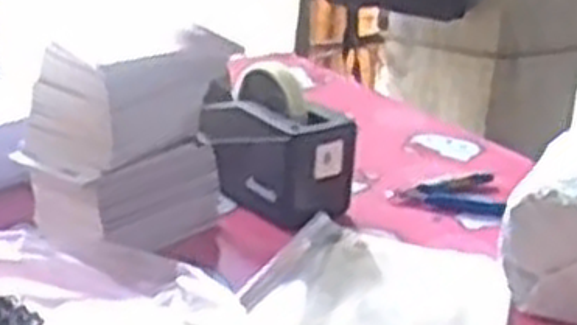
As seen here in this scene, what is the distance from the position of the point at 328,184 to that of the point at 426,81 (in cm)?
134.0

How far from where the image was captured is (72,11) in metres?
2.019

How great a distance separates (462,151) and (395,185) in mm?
137

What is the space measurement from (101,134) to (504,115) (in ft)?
4.894

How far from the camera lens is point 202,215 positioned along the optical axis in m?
1.013

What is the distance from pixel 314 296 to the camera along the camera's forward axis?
3.026ft

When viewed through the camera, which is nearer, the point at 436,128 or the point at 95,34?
the point at 436,128

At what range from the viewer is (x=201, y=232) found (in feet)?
3.329

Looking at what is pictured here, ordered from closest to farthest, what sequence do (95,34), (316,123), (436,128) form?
(316,123), (436,128), (95,34)

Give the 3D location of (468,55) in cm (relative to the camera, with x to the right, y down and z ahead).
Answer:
(34.8, -20.7, 222.3)

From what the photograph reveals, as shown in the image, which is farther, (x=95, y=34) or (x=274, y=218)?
(x=95, y=34)

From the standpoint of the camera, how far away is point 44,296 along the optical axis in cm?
69.7

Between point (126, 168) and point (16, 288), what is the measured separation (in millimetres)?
240

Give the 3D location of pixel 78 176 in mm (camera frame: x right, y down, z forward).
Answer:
(-161, 11, 903)

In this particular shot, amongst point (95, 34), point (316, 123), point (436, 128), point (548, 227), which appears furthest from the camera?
point (95, 34)

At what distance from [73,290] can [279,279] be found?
284 millimetres

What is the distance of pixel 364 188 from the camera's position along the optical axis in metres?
1.117

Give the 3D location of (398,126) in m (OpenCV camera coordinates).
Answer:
(0.122, -0.039, 1.274)

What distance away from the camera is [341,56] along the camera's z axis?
242.1cm

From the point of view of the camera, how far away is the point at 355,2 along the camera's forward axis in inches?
91.29

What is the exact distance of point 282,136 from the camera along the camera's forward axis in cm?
100.5

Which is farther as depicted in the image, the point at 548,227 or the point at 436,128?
the point at 436,128

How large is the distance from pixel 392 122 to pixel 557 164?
1.205 ft
